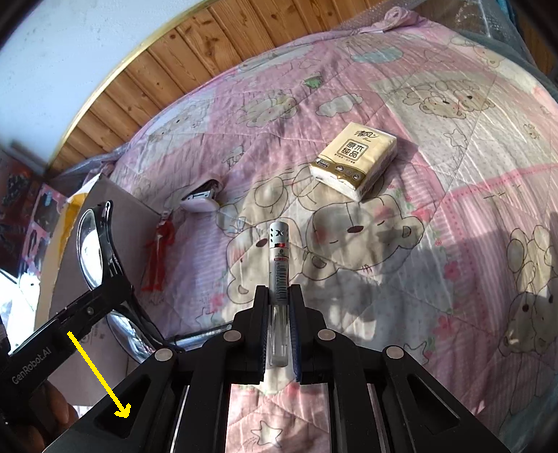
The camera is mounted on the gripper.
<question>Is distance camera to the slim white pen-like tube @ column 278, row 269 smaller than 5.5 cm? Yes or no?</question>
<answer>No.</answer>
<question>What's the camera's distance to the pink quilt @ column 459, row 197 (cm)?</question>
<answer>15.1 cm.</answer>
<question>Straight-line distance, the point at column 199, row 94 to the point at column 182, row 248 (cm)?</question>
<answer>45.1 cm.</answer>
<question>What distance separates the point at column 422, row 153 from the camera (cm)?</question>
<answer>18.5 cm.</answer>
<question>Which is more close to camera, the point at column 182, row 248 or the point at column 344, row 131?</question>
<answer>The point at column 344, row 131.</answer>
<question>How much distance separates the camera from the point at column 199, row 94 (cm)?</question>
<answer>48.6 cm.</answer>
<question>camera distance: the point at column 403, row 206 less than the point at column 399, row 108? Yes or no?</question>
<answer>Yes.</answer>
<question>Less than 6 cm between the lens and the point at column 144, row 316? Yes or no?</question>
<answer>No.</answer>
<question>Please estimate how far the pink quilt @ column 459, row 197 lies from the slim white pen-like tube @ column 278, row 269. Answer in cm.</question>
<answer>17.3 cm.</answer>
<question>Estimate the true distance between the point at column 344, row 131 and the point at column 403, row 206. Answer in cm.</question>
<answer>9.5 cm.</answer>
